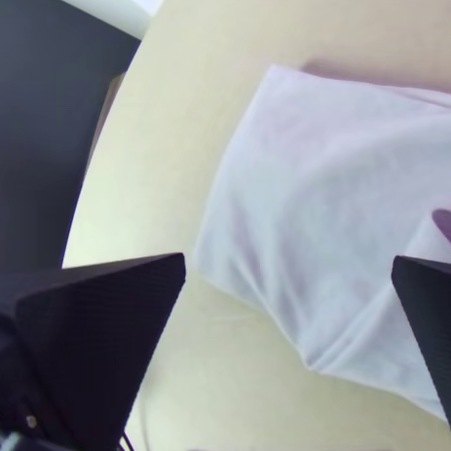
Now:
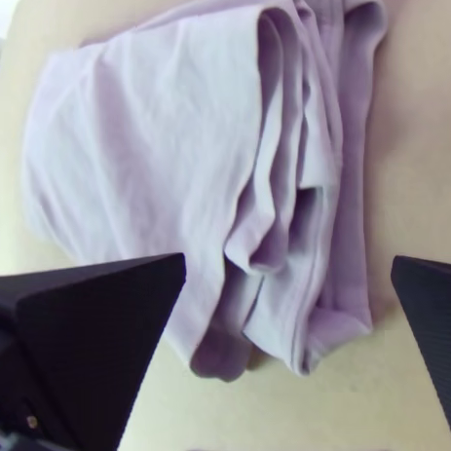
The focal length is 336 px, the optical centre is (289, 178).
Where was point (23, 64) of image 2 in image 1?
[194, 55]
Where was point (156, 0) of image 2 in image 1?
[442, 63]
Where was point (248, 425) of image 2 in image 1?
out of view
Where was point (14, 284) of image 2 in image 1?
on the gripper
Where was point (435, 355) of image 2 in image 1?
on the gripper
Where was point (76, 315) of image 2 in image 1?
on the gripper
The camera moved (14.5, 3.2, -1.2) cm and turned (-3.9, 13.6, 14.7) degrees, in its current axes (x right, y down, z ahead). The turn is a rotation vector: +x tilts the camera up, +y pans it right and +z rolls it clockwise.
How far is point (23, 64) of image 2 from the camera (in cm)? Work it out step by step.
In image 1: (194, 55)
Lens distortion: too large to triangulate
Estimated depth ≈ 37.6 cm
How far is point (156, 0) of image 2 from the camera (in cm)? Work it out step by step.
In image 1: (442, 63)
Lens distortion: too large to triangulate
Estimated depth ≈ 23.9 cm
